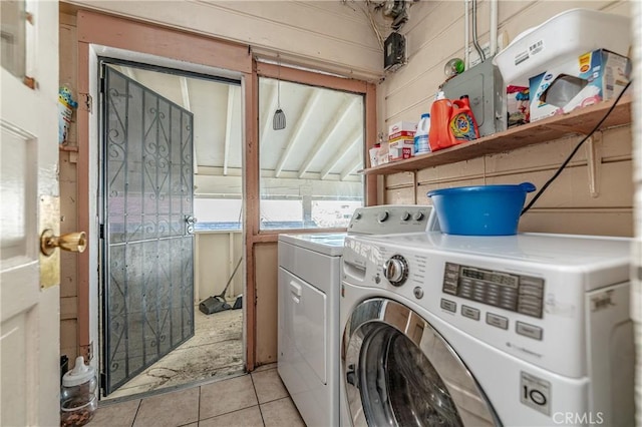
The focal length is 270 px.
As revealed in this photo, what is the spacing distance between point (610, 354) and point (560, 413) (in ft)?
0.43

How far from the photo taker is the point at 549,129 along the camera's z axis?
104 centimetres

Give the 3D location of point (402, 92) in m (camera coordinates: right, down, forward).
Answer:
(0.61, -0.91, 2.06)

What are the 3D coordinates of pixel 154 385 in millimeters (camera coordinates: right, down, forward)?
(-1091, 1131, 1800)

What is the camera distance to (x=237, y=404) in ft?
5.16

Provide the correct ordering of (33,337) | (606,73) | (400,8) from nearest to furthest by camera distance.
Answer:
(33,337), (606,73), (400,8)

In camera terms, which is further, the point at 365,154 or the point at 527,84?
the point at 365,154

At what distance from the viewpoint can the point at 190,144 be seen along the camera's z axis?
97.0 inches

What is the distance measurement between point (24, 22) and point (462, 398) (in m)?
1.30

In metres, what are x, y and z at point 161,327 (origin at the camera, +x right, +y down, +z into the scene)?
(-1.27, 0.90, 2.17)

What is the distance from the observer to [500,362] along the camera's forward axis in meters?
0.50

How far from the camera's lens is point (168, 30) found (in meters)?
1.70

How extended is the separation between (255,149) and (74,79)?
1049mm

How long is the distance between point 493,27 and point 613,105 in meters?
0.86

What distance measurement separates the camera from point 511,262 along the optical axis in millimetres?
515

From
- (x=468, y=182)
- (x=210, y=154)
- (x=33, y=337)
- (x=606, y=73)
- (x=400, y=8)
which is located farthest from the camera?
(x=210, y=154)

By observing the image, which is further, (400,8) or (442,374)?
(400,8)

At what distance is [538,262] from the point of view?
1.60ft

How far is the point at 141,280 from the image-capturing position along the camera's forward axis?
6.73 ft

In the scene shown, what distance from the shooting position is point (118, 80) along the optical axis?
181 centimetres

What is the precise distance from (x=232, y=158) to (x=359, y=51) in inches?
110

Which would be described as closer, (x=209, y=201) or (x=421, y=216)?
(x=421, y=216)

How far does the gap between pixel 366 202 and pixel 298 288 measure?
112cm
